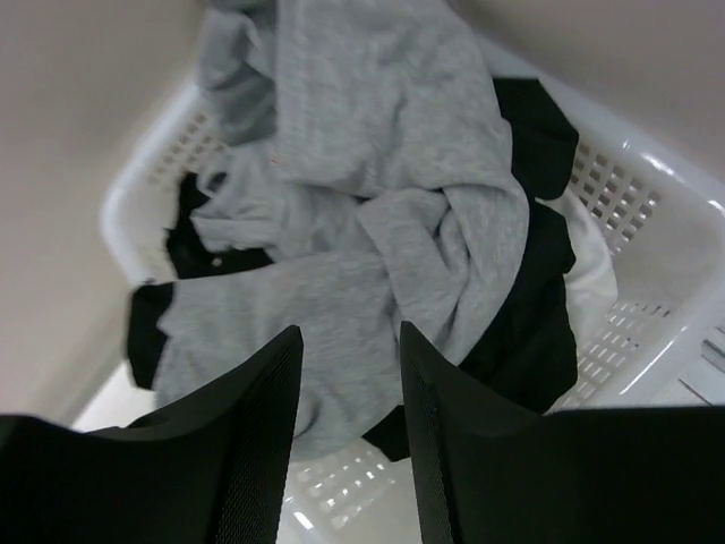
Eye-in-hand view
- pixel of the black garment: column 532, row 329
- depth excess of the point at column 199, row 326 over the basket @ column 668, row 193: 0.057 m
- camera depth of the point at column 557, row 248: 0.237 m
